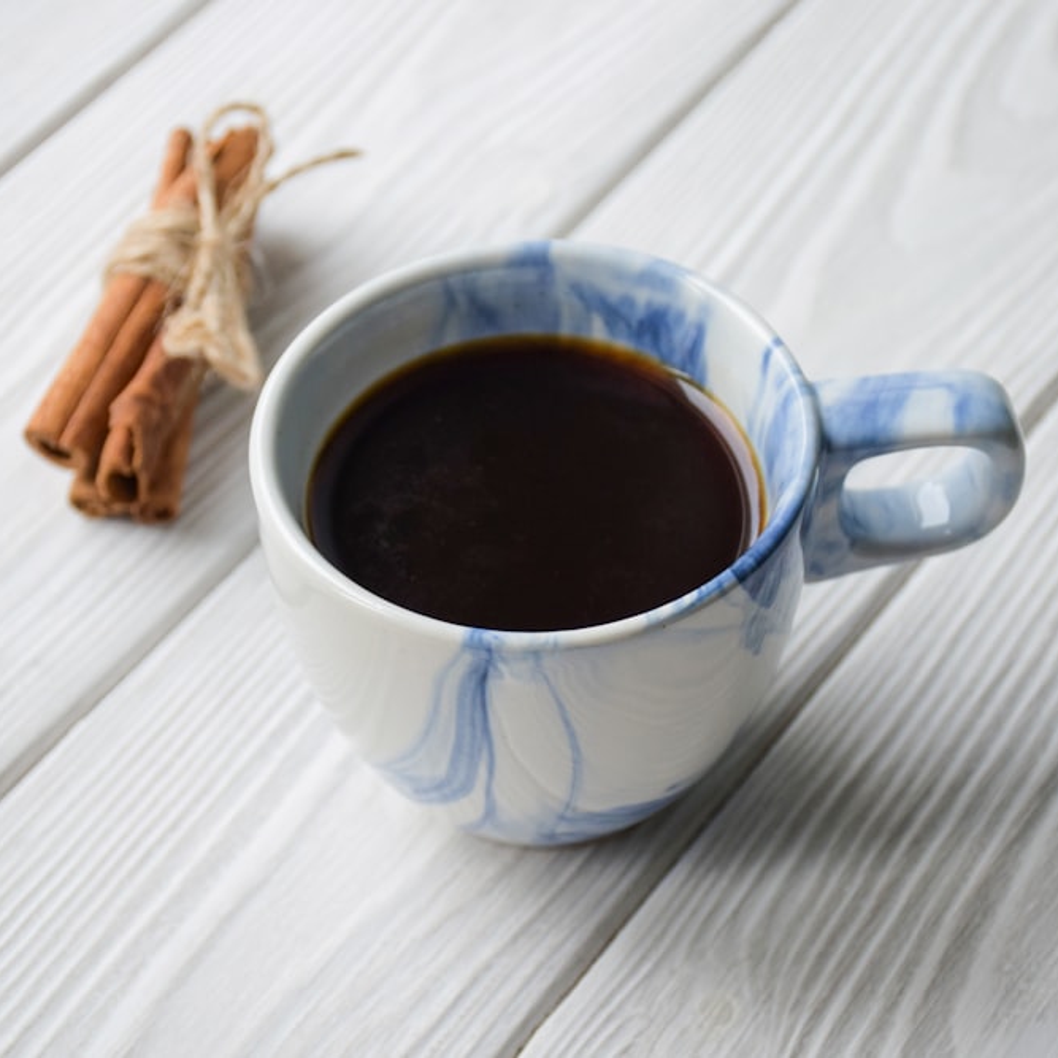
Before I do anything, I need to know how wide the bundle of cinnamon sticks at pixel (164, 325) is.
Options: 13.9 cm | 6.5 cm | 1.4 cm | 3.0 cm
3.0 cm
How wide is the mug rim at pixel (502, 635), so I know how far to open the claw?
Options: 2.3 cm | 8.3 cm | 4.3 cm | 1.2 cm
8.3 cm
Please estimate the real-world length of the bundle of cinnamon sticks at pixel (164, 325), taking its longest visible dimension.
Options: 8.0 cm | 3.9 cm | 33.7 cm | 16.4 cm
8.0 cm
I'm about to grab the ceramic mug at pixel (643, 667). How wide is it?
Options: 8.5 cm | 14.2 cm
8.5 cm
